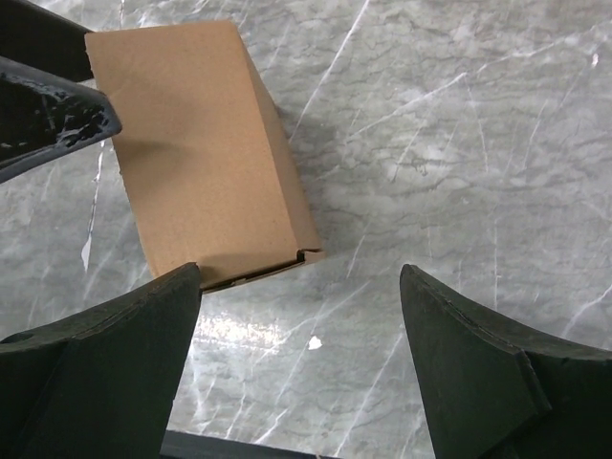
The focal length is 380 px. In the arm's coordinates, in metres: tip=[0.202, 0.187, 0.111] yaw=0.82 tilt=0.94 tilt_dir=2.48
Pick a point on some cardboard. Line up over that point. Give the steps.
Cardboard: at (215, 193)
Where the gripper would land: (325, 263)
Error right in the image ≈ -0.034 m
Error up in the image ≈ 0.032 m
Image right, in the arm's axes = (cos(yaw), sin(yaw)) = (cos(0.82), sin(0.82)) = (0.682, 0.731)
Image up, in the arm's axes = (-sin(yaw), cos(yaw)) = (-0.731, 0.682)
Move = error right · image right + error up · image up = -0.034 · (0.682, 0.731) + 0.032 · (-0.731, 0.682) = (-0.047, -0.003) m
New position = tip + move = (0.202, 0.187) + (-0.047, -0.003) = (0.155, 0.184) m
Length of the move = √((-0.047)² + (-0.003)²) = 0.047 m
Lined up before the move (within 0.02 m)? 0.047 ≥ 0.02, so no
